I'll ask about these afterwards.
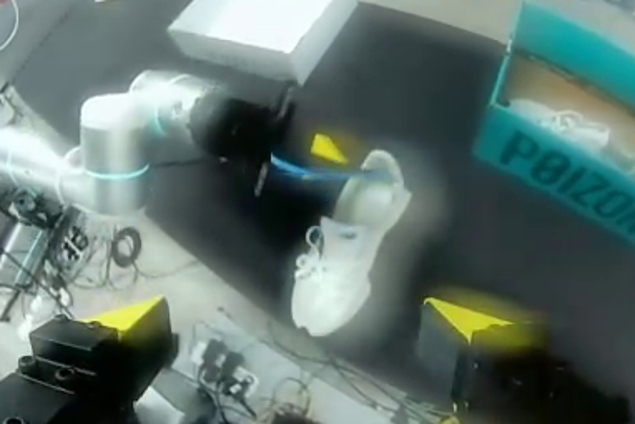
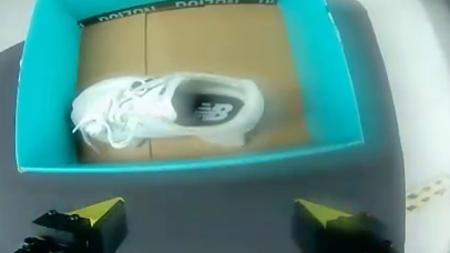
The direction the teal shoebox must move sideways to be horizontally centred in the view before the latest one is left.
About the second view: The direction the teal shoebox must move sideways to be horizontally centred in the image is right.
